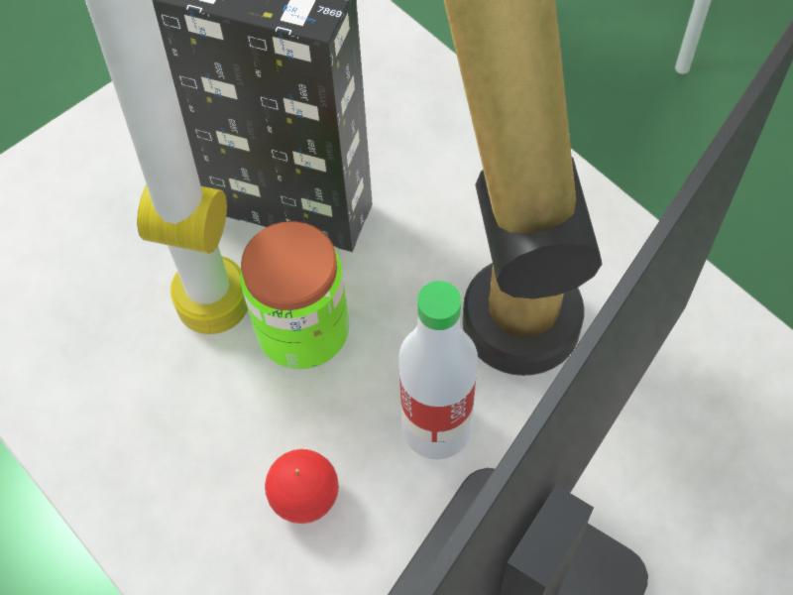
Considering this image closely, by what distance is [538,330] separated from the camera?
0.962 m

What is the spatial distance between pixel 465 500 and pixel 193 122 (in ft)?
1.286

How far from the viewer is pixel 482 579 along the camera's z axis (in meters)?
0.575

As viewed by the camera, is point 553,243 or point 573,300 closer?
point 553,243

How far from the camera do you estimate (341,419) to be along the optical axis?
3.197ft

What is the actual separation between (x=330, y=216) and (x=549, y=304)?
0.219 m

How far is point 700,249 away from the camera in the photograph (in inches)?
28.14

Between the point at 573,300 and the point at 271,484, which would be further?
the point at 573,300

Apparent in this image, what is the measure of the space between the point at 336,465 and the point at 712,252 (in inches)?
49.69

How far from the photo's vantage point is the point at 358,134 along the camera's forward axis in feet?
3.125

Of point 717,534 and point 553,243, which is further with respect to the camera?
point 717,534

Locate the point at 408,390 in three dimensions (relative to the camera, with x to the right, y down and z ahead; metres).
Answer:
(0.009, 0.071, 0.852)

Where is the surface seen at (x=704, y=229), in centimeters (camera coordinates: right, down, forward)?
(18.4, -4.1, 66.8)

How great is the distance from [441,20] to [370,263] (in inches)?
54.15

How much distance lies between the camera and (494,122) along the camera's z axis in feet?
2.305

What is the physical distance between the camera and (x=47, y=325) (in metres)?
1.026

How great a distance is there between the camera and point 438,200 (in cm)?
108.1
